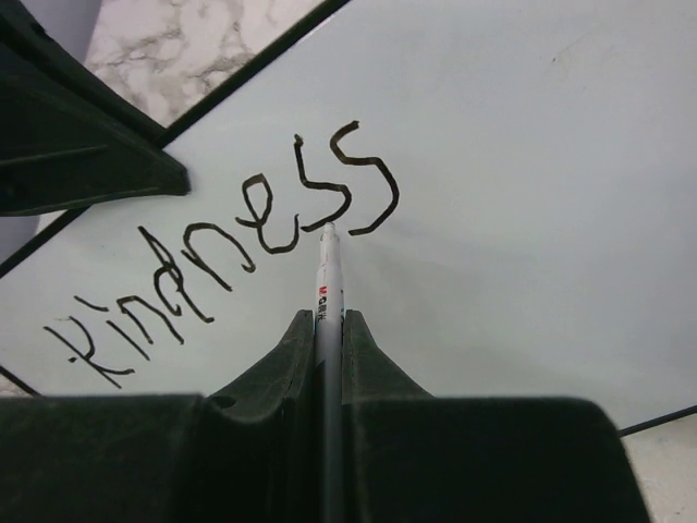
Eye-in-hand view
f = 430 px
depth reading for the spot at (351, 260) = 0.23 m
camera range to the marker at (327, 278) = 0.16 m
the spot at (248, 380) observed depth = 0.09 m
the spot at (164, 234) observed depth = 0.22 m
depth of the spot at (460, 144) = 0.19 m
